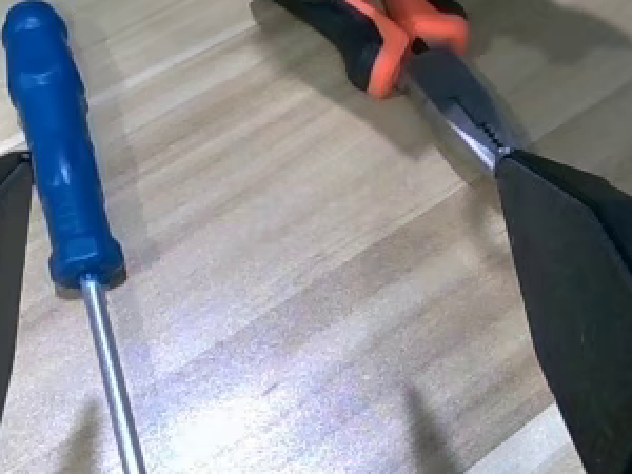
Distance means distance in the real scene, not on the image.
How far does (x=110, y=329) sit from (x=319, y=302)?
0.180ft

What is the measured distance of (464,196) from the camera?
0.245m

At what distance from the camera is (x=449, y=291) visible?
0.230 meters

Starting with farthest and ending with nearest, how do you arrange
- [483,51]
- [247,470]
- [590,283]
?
[483,51] → [247,470] → [590,283]

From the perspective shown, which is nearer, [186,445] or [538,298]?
[538,298]

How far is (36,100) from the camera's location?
0.731 feet

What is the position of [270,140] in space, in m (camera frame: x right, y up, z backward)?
(-0.014, 0.029, -0.245)

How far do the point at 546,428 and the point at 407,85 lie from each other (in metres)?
0.105

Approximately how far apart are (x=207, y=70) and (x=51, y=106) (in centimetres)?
5.3

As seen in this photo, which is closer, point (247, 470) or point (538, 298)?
point (538, 298)

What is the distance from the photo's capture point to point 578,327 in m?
0.107

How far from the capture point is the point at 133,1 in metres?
0.261

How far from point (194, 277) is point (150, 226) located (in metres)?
0.020

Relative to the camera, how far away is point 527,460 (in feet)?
0.695

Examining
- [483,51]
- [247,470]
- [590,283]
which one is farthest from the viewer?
[483,51]

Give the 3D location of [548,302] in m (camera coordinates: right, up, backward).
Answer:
(0.031, -0.009, -0.117)

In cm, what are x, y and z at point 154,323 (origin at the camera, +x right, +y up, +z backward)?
(-4.2, -2.2, -21.5)

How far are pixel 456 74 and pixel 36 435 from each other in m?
0.156

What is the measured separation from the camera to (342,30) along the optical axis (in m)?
0.254

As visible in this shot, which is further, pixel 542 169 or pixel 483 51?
pixel 483 51

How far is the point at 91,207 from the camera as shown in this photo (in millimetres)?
215

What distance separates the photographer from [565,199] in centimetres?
11.1

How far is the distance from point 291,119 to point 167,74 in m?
0.041
